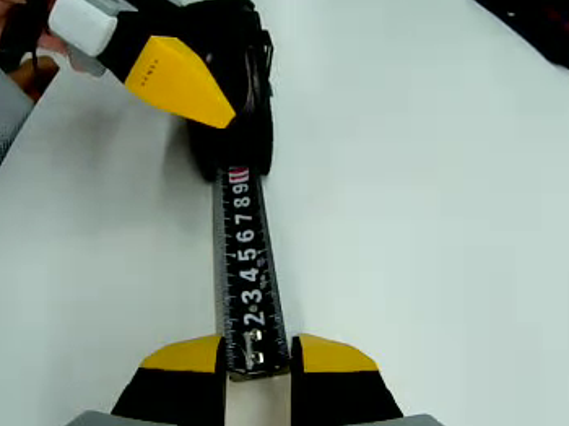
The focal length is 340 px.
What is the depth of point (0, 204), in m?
0.20
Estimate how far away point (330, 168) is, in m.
0.20
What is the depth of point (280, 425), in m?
0.10
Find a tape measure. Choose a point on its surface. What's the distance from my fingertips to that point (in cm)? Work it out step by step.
Where the fingertips would meet: at (271, 321), depth ≈ 12.5 cm
Tape measure: at (246, 278), depth ≈ 13.7 cm
Ahead = object depth - fingertip depth = 13.7 - 12.5 = 1.2 cm
Right of the fingertips ≈ -1.0 cm
Down from the fingertips ≈ -1.4 cm
Straight-line distance = √(ahead² + right² + down²) = √(1.2² + (-1.0)² + (-1.4)²) = 2.1 cm
